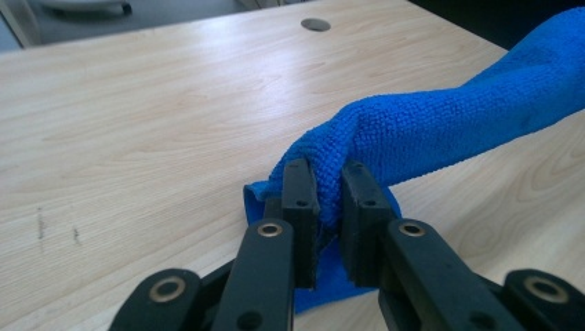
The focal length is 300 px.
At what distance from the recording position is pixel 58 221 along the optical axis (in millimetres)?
223

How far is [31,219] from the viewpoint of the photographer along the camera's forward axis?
0.727ft

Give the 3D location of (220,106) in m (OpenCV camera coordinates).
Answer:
(-0.078, -0.064, 0.329)

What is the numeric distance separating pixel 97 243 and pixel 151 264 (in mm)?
44

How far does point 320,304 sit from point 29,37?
1.621 meters

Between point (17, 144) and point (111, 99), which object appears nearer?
point (17, 144)

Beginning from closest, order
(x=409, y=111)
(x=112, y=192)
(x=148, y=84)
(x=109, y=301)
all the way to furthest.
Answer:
(x=409, y=111)
(x=109, y=301)
(x=112, y=192)
(x=148, y=84)

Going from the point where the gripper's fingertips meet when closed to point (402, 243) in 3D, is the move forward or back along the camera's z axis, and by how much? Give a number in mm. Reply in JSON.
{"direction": "back", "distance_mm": 50}

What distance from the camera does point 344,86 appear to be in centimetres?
37.7

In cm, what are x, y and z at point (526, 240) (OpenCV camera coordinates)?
(19.9, 6.4, 25.0)

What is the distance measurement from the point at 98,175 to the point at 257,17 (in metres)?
0.360

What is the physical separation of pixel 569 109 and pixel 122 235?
294 mm

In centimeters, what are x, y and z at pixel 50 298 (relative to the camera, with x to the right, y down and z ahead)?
(-15.3, 8.5, 18.8)

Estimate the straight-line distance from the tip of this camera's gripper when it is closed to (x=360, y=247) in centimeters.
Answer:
4.3

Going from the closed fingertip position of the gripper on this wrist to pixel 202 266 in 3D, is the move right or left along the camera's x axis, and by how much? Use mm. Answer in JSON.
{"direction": "left", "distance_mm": 74}

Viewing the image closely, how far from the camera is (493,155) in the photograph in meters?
0.319

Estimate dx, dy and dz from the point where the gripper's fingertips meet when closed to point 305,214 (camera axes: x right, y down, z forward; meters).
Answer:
(-0.007, 0.005, -0.042)

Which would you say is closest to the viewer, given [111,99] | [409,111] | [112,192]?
[409,111]

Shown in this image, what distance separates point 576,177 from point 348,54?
0.991 feet

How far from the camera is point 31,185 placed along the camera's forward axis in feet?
0.791

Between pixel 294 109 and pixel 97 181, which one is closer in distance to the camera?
pixel 97 181

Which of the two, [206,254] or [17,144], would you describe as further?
[17,144]

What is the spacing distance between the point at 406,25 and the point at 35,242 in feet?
1.904

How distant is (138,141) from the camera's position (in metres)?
0.284

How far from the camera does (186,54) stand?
1.292 feet

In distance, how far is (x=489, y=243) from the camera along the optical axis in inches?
9.62

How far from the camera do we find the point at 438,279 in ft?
0.169
